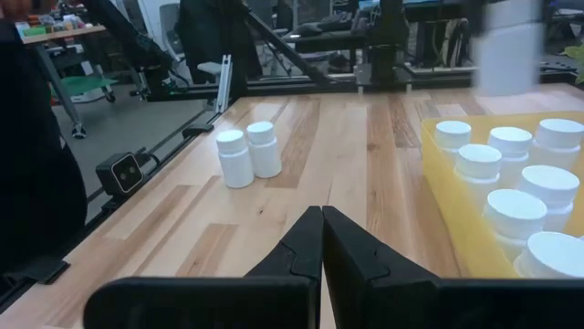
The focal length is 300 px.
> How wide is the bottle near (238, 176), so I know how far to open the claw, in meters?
around 0.039 m
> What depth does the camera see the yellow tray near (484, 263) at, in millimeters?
around 211 mm
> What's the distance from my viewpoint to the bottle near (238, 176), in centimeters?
around 39.2 cm
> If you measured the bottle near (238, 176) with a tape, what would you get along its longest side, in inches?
around 3.0 in
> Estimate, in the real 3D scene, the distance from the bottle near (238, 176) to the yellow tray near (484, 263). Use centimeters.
around 28.3 cm
